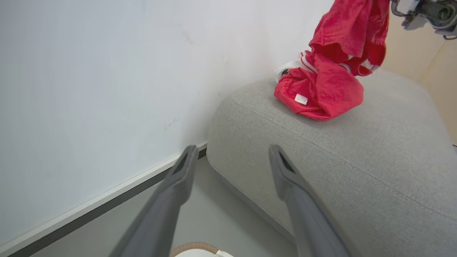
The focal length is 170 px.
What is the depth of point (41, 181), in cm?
33.3
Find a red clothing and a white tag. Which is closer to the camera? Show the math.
Red clothing: at (346, 54), depth ~ 33.7 cm
White tag: at (300, 98), depth ~ 37.6 cm
Comparison: 33.7 < 37.6
Closer to the camera: red clothing
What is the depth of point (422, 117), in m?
0.385
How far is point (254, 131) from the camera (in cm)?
39.1
